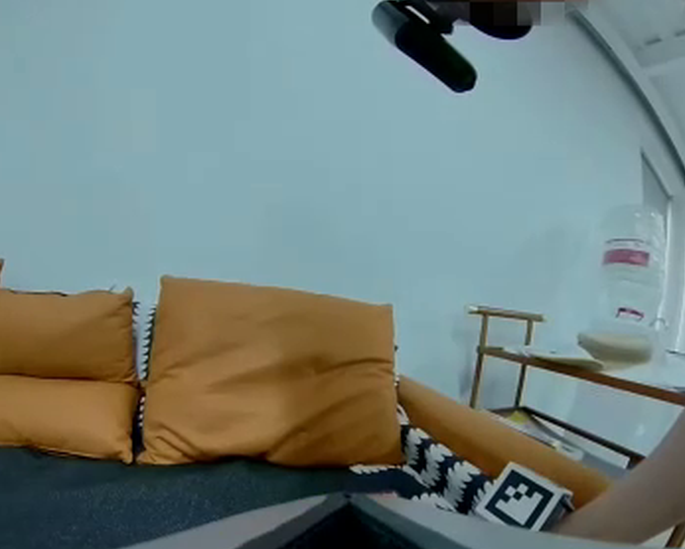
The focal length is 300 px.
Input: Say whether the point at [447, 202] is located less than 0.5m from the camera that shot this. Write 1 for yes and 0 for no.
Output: 0
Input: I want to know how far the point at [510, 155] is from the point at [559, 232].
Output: 0.436m
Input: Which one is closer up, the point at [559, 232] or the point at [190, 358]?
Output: The point at [190, 358]
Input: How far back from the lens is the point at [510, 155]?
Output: 1.105m
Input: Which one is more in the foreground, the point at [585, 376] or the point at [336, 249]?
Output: The point at [585, 376]
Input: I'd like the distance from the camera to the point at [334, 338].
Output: 0.612m
